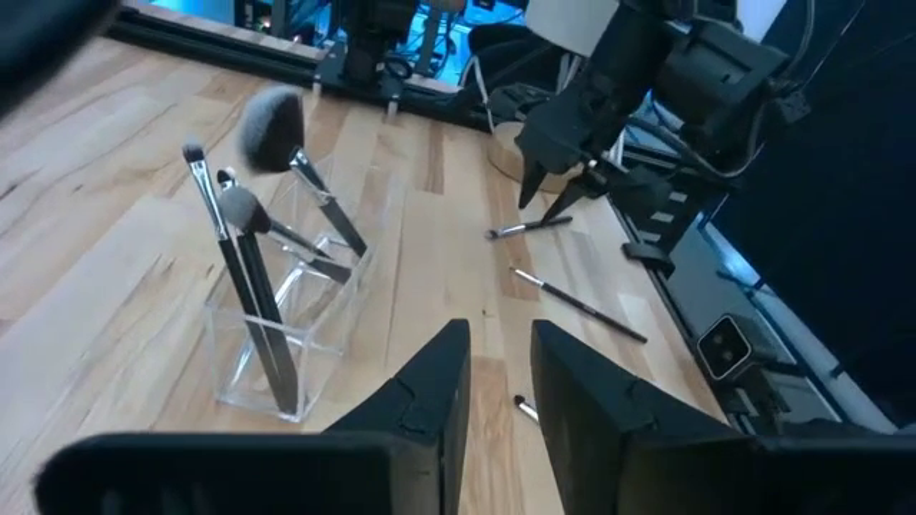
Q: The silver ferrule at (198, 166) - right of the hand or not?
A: no
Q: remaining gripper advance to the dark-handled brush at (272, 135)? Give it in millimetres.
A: 203 millimetres
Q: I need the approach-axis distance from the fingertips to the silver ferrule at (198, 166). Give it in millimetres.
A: 139 millimetres
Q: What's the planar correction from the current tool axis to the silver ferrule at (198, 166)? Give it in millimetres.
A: left 144 millimetres, up 21 millimetres
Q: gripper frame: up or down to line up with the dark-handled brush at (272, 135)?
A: up
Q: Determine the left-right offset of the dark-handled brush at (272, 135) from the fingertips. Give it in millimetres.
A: left 129 millimetres
